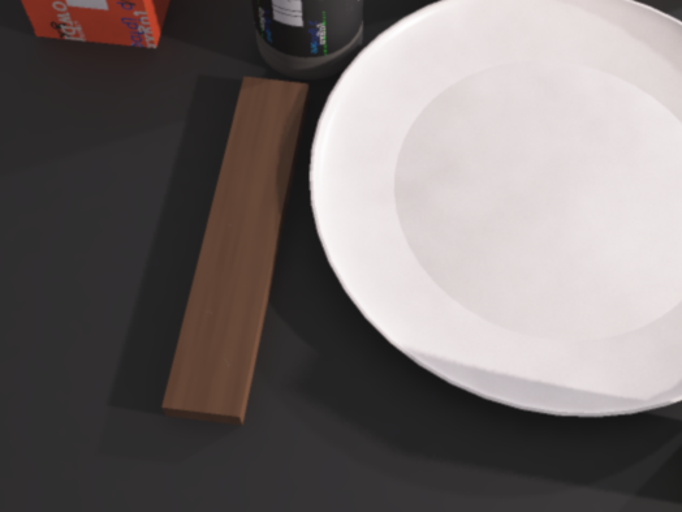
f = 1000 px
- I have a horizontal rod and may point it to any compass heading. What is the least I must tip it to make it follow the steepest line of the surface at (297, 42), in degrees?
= 90
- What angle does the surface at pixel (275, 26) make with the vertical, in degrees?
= 0
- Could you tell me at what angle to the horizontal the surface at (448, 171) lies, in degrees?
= 0
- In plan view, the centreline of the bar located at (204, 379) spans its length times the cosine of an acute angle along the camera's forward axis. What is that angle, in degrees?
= 10
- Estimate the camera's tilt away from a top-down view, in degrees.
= 27
